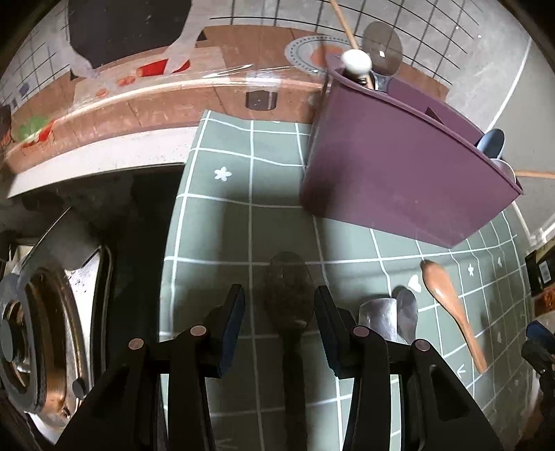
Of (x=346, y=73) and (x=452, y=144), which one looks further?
(x=346, y=73)

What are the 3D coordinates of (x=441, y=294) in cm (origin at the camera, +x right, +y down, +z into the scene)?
(13.5, 5.0, 13.4)

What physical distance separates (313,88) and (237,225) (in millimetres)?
168

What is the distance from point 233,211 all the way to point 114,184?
0.125 m

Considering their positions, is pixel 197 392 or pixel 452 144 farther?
pixel 452 144

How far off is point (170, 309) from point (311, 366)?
0.091m

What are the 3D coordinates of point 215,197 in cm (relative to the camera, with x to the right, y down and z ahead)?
(-4.7, -2.8, 15.3)

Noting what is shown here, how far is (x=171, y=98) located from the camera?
0.175 meters

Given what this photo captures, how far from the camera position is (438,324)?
130 millimetres

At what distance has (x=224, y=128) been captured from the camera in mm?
189

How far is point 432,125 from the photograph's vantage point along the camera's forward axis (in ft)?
0.258

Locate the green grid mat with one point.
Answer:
(214, 222)

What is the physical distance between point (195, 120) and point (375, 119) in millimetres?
196

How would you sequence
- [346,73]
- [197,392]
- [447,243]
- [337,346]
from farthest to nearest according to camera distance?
[447,243], [346,73], [337,346], [197,392]

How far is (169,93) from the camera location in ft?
0.556

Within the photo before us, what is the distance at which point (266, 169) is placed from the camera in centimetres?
18.0

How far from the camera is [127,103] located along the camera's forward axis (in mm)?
163

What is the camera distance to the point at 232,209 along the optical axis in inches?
6.03
